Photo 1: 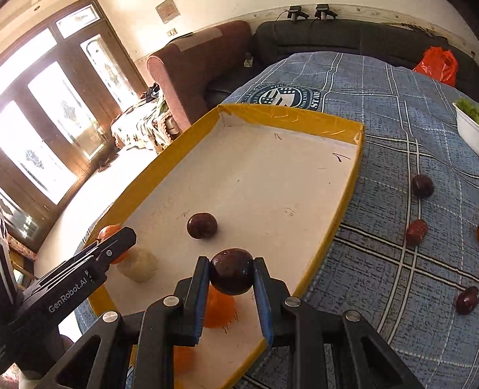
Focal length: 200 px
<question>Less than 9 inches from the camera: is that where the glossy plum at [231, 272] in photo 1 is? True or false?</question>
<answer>true</answer>
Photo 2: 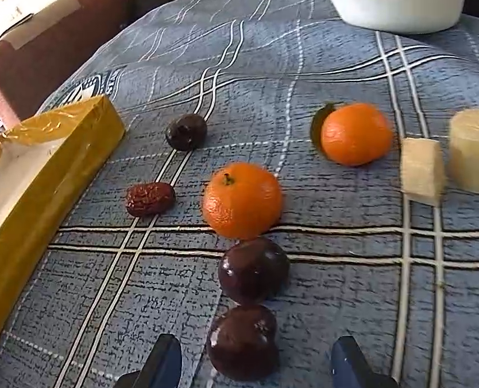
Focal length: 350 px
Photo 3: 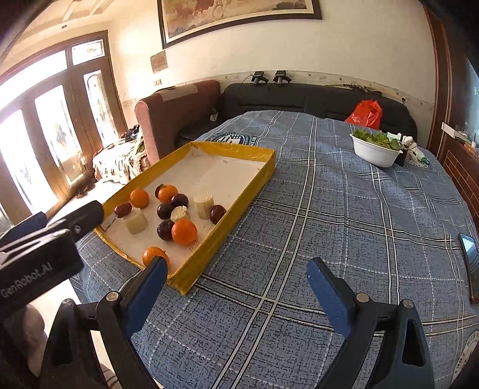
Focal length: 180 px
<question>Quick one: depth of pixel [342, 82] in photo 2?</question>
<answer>It's roughly 9.5 inches from the lens.</answer>
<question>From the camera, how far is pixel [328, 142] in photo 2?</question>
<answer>Depth: 6.8 inches.</answer>
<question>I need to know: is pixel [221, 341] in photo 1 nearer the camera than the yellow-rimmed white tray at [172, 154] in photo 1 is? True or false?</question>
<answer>true</answer>
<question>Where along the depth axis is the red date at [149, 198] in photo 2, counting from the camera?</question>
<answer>Roughly 7.9 inches from the viewpoint.</answer>
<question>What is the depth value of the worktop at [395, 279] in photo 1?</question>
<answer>4.8 inches, roughly.</answer>
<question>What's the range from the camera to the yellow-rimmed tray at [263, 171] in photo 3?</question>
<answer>Close to 12.3 inches.</answer>
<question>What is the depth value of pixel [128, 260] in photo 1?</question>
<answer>Roughly 6.6 inches from the viewpoint.</answer>
